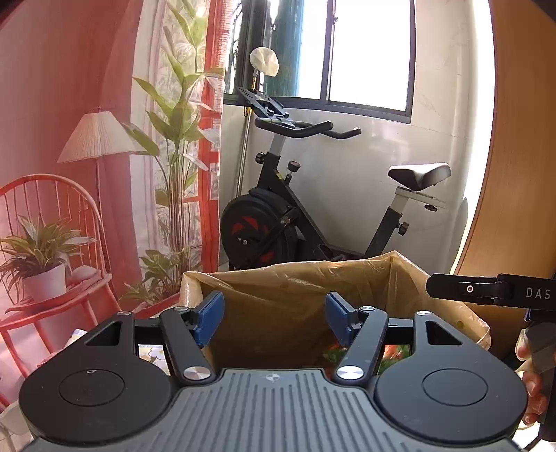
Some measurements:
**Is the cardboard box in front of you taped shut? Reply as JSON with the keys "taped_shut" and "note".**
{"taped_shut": false, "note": "The cardboard box is open at the top, and you can see inside it."}

**Out of pixel [343, 279] and pixel [356, 199], which is closer in? Answer in JSON.**
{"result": "pixel [343, 279]"}

**I'd like the distance from the camera to the box at pixel [306, 306]. I need it in mm. A rough figure will do. Answer in JSON.**
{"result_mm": 329}

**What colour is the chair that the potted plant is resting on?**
The chair is red.

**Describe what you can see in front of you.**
An open cardboard box sits behind my black gripper, with an exercise bike by a tall window, a lamp, a chair holding a potted plant, and a person's hand at the right edge.

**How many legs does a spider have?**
A spider has eight legs.

**Pixel [263, 283] and pixel [415, 53]: how much farther off is the second one in mm? A rough figure will do. Answer in JSON.**
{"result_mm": 540}

